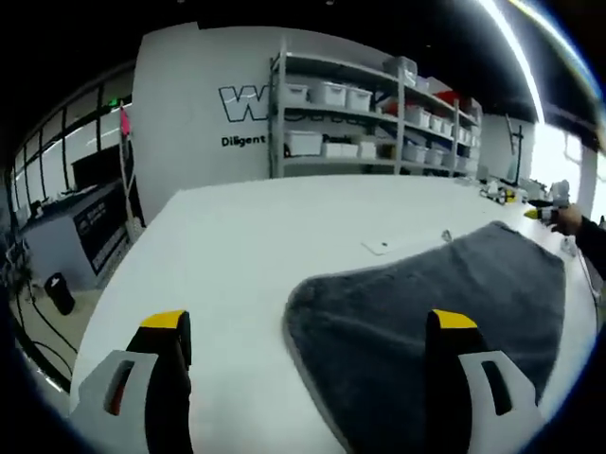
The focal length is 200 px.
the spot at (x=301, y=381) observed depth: 12.9 cm.
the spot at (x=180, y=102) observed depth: 166.3 cm.
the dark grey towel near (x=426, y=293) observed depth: 21.9 cm.
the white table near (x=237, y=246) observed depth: 32.4 cm.
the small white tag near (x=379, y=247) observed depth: 33.1 cm.
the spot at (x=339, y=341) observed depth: 16.6 cm.
